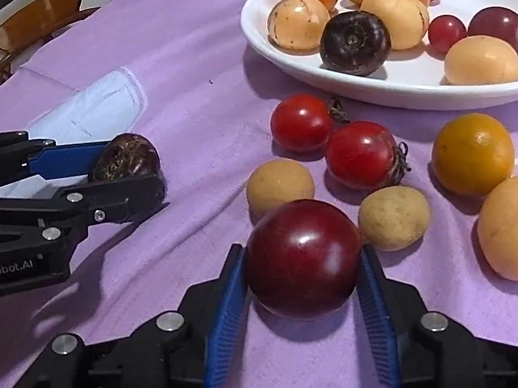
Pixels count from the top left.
- To pick up the red plum at (x=304, y=258), how wide is it across? Answer in inches.
= 1.4
- How far does the red plum at (x=304, y=258) lie from the point of view of this shot? Answer in inches.
= 4.0
